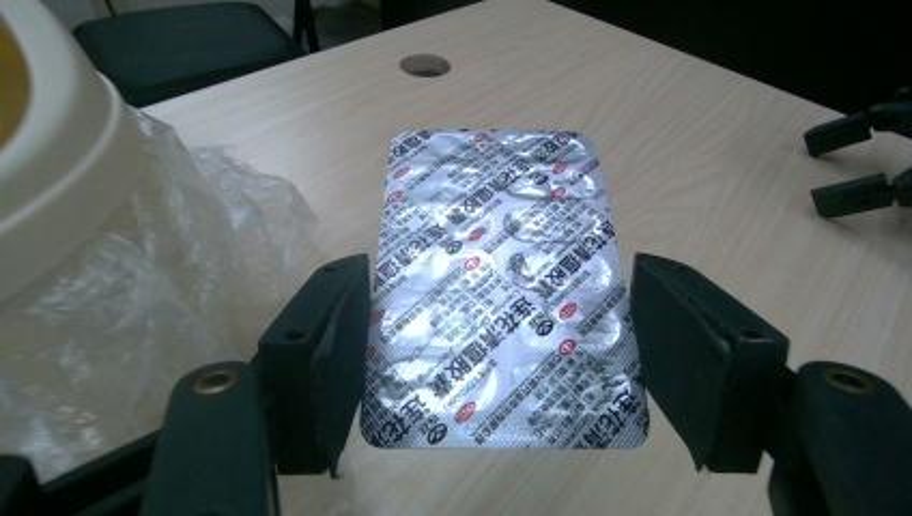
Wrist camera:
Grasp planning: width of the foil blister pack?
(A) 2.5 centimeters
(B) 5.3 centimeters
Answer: (B) 5.3 centimeters
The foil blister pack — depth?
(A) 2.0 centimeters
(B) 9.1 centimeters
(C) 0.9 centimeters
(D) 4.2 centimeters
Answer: (B) 9.1 centimeters
